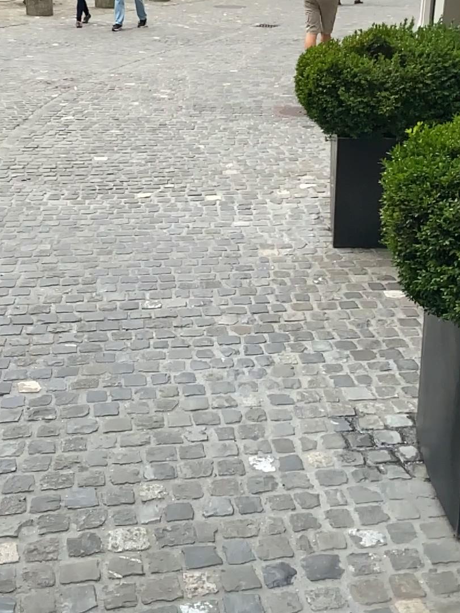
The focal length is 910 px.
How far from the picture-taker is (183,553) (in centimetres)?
244

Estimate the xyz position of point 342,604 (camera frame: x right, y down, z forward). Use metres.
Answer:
(0.27, 0.72, 2.26)

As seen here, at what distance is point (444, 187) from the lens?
87.9 inches

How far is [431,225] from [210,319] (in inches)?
69.3

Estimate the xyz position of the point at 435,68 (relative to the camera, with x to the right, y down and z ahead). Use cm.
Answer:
(100, -116, 435)

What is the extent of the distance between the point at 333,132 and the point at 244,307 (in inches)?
46.5

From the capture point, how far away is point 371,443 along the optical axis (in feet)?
9.71

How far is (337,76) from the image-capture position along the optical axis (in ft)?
14.7

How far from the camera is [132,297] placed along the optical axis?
4109 millimetres

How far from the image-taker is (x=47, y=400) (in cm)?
322

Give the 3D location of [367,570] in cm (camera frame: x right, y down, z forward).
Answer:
(35, 67, 237)

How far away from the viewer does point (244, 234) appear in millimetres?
4958

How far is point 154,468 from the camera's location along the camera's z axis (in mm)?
2819

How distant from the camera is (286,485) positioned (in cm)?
273
